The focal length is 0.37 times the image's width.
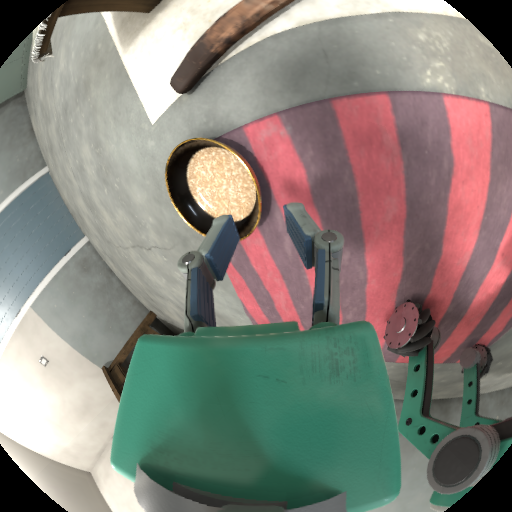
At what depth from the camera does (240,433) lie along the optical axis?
0.088 feet

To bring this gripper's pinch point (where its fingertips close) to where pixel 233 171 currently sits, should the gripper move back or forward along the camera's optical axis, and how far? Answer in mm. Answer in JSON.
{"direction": "forward", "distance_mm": 159}

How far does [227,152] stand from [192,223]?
0.528ft

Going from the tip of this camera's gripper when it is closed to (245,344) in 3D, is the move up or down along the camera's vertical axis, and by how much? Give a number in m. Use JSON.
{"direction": "down", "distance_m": 0.039}

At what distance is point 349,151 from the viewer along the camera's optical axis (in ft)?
0.635

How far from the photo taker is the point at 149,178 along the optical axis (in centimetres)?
39.0

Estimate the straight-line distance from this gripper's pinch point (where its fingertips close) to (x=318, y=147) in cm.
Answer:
16.6

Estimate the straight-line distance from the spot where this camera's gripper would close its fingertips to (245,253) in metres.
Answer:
0.292

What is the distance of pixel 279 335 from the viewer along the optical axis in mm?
44

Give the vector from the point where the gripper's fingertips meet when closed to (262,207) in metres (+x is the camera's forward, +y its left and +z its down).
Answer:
(0.188, -0.008, -0.064)

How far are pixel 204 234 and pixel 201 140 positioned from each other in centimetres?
17.9

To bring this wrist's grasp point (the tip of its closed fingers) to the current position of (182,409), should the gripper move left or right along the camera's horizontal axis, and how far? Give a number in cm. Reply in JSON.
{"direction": "left", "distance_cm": 2.0}

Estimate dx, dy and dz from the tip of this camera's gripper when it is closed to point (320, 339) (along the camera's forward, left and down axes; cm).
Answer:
(-8.6, -1.2, 3.6)

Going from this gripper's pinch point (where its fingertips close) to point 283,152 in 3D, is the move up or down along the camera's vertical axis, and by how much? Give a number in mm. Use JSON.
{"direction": "up", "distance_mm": 124}

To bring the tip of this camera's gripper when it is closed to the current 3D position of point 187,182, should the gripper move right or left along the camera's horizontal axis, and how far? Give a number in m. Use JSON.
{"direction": "left", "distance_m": 0.134}

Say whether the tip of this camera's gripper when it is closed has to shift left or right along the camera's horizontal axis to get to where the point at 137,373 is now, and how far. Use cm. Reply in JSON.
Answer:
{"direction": "left", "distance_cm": 3.7}

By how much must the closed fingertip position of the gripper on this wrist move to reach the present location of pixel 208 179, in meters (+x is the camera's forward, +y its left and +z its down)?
(0.191, 0.088, -0.120)

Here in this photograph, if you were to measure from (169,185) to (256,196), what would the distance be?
0.168m

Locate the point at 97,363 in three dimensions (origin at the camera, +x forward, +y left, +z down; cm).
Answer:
(124.5, 160.7, 109.0)

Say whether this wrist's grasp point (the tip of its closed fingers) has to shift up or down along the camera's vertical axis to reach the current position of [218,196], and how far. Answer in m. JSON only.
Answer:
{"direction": "up", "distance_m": 0.092}
